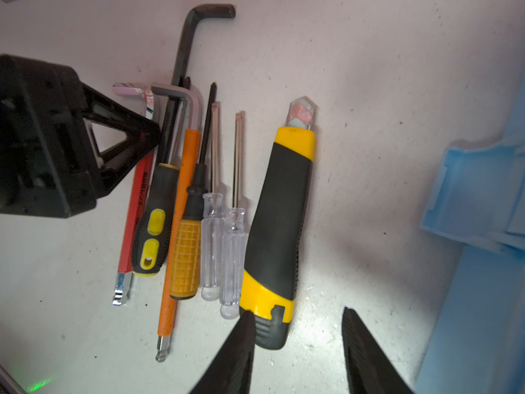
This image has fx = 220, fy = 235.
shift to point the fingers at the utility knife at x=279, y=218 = left: 9 millimeters, up: 7 millimeters
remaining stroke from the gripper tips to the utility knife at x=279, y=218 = 66 millimeters
